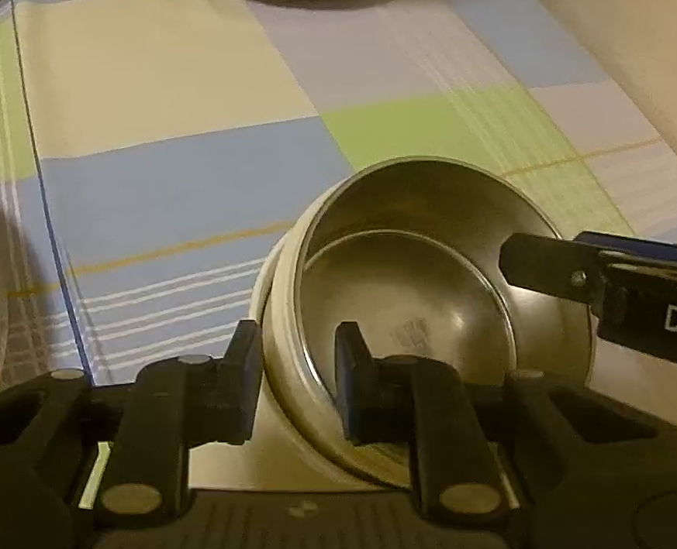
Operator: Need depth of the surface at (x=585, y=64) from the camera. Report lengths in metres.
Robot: 0.459
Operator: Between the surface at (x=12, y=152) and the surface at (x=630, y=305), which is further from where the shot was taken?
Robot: surface at (x=12, y=152)
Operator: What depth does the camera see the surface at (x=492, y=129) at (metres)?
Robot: 0.380
